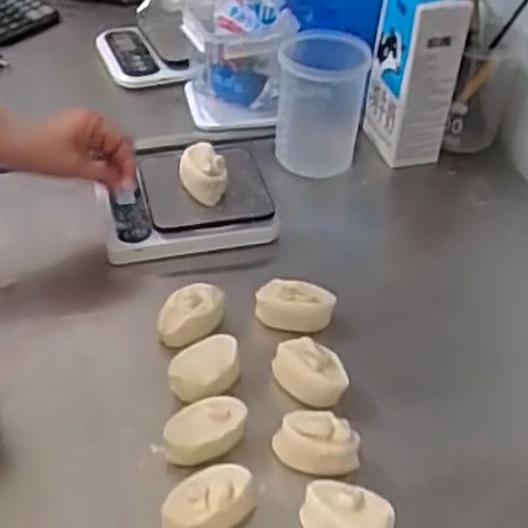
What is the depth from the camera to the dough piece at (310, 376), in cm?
65.7
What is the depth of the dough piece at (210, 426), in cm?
60.7
